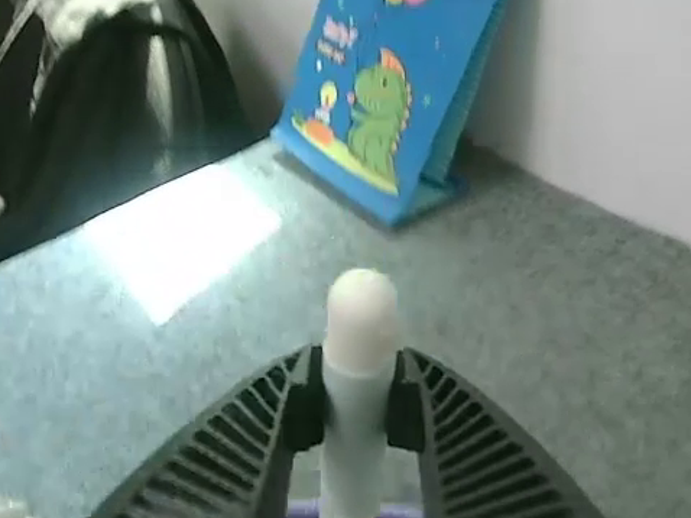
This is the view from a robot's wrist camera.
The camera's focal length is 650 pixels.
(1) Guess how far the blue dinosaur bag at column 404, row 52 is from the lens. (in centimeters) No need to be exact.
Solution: 53 cm.
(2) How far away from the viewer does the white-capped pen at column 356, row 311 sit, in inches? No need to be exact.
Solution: 4 in.
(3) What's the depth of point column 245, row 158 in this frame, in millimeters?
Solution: 645 mm.
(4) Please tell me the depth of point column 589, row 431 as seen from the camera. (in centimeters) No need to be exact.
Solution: 38 cm.
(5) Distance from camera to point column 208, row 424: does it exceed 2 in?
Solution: Yes.
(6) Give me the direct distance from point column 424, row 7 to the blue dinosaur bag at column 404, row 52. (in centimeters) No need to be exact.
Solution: 4 cm.
